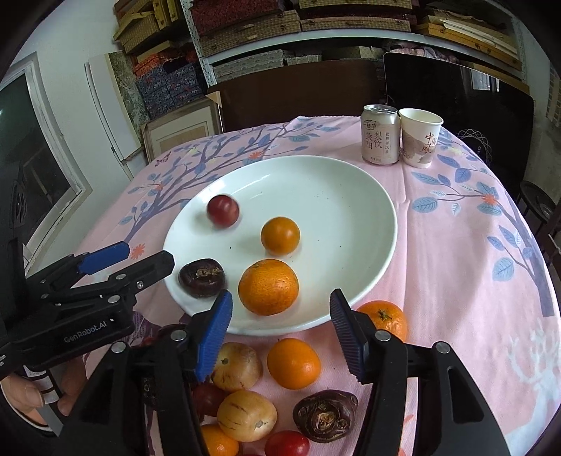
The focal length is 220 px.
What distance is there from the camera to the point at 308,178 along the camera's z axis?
294 millimetres

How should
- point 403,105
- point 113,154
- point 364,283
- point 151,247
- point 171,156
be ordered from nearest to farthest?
point 364,283
point 151,247
point 171,156
point 403,105
point 113,154

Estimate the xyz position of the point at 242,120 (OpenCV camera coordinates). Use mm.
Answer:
(-220, -654, 1054)

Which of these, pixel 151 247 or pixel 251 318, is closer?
pixel 251 318

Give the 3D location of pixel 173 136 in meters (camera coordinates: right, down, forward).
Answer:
(-0.684, -0.647, 1.123)

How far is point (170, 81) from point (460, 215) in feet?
5.21

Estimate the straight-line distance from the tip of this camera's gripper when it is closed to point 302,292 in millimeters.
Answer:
61

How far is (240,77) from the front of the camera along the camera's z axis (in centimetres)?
89.2

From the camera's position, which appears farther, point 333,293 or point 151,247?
point 151,247

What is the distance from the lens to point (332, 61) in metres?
0.74

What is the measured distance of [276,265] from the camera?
16.3cm

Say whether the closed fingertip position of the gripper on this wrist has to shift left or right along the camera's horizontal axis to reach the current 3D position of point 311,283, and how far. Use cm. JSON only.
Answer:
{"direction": "right", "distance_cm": 2.5}

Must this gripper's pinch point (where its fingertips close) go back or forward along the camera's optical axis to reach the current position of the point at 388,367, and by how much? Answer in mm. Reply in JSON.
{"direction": "back", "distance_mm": 73}

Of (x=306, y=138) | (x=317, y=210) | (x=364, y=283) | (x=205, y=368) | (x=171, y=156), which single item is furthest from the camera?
(x=171, y=156)

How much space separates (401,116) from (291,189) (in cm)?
20.6

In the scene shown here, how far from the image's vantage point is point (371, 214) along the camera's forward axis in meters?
0.21

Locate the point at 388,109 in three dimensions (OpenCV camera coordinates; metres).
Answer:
(0.164, -0.201, 0.261)

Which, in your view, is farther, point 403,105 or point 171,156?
point 403,105

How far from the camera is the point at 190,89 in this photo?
1.03 metres

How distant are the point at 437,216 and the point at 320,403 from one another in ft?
0.77

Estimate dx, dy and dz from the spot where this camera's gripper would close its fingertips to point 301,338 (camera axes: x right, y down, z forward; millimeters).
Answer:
(15, 45, 35)

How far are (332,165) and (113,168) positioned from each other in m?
1.44

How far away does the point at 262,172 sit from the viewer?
0.31 m

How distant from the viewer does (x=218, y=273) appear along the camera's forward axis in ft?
0.65

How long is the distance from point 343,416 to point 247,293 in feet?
0.37

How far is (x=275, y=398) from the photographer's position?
0.13 metres

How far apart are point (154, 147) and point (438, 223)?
1560mm
